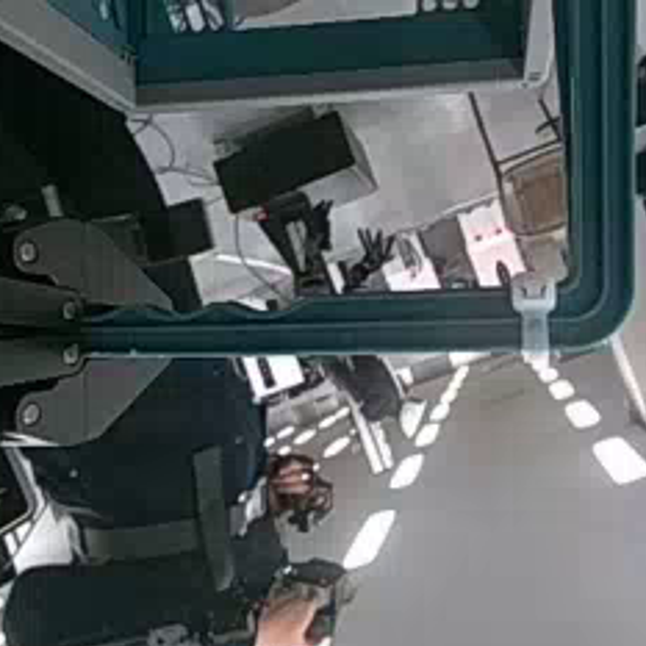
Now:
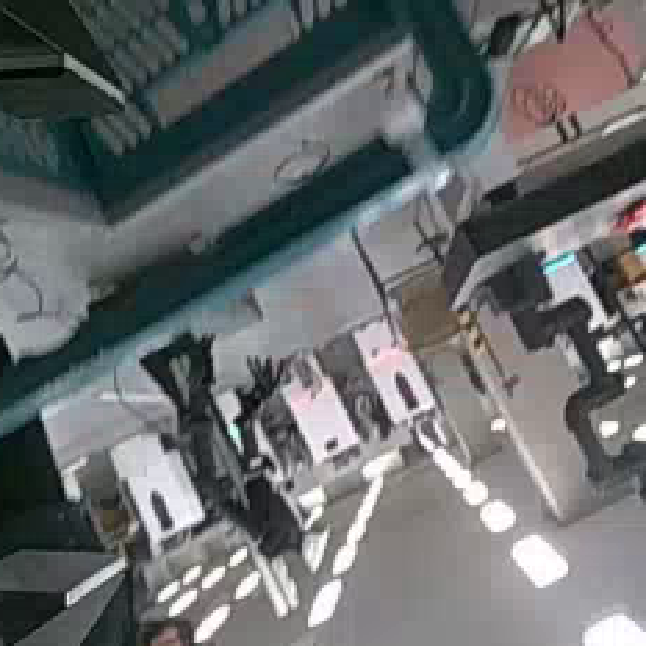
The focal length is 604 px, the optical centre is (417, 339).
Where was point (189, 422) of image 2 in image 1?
[304, 285]
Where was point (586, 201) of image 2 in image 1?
out of view
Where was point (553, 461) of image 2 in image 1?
out of view
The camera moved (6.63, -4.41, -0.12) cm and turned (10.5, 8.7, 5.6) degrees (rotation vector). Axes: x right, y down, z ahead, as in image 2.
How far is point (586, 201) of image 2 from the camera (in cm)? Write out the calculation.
Same point in image 1: out of view, so can't triangulate
Depth ≈ 140.7 cm
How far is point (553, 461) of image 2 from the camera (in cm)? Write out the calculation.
Same point in image 1: out of view, so can't triangulate
Depth ≈ 562.6 cm
